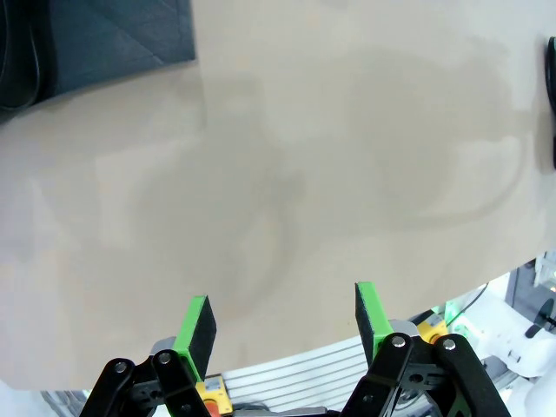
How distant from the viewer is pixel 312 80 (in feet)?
1.05

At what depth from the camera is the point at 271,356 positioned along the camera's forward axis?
1.335 feet

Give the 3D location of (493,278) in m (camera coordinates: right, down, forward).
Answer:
(0.396, 0.121, 0.483)

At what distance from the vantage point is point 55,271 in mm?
307

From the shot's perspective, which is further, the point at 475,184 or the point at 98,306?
the point at 475,184

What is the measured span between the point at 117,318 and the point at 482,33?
0.64 m

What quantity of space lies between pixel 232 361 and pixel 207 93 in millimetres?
338

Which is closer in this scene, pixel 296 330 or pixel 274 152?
pixel 274 152

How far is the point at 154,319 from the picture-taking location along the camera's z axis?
353 millimetres

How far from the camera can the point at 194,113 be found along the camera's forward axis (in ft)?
0.99

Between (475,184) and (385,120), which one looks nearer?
(385,120)

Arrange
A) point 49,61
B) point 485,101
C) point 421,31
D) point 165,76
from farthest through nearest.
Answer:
point 485,101 > point 421,31 > point 165,76 > point 49,61

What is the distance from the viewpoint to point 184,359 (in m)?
0.10

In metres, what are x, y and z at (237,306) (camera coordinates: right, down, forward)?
(-0.052, 0.114, 0.373)

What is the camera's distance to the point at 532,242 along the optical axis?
494 millimetres

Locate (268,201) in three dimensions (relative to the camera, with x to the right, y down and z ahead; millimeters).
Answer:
(-12, -12, 346)

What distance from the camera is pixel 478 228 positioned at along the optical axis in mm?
436

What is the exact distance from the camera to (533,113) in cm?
40.9

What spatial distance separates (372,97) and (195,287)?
301mm

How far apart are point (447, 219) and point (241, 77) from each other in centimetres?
33.8

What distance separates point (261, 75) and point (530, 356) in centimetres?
68.3

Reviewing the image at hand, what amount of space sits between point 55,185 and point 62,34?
0.17 m

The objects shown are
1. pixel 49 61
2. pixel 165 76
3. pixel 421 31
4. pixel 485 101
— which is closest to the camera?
pixel 49 61
